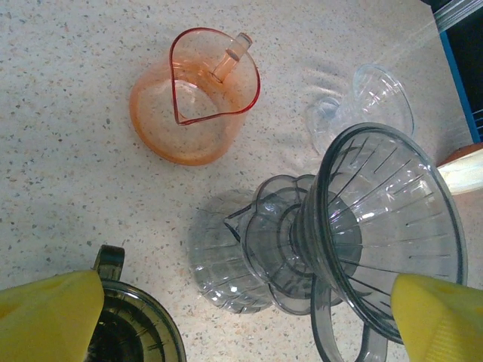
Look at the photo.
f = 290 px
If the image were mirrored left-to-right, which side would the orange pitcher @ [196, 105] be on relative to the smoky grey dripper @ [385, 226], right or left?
right
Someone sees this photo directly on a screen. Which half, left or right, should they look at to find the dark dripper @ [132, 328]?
left
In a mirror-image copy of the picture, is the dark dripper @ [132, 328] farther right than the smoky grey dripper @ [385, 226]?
yes
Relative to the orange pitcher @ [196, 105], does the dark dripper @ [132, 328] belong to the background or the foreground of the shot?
the foreground
